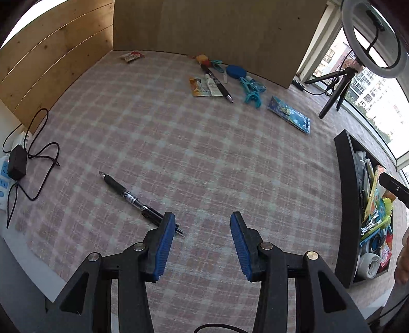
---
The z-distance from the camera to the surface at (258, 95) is 0.30 metres.
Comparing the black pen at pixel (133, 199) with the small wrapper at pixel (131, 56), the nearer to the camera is the black pen.
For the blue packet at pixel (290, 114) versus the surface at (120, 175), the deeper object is the blue packet at pixel (290, 114).
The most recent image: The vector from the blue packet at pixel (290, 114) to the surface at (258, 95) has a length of 0.08 metres.
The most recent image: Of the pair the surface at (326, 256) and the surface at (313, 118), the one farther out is the surface at (313, 118).
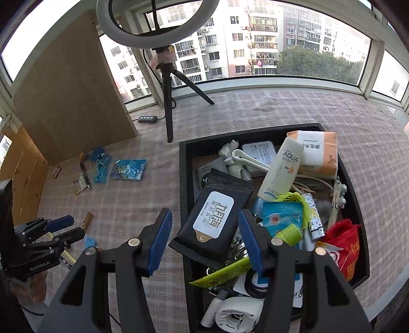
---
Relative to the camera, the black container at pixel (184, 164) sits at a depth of 0.28 metres.
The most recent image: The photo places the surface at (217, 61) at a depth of 0.41 metres.
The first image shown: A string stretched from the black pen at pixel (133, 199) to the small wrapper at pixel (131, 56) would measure 0.39 metres.
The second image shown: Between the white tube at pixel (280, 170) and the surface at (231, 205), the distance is 0.10 metres.
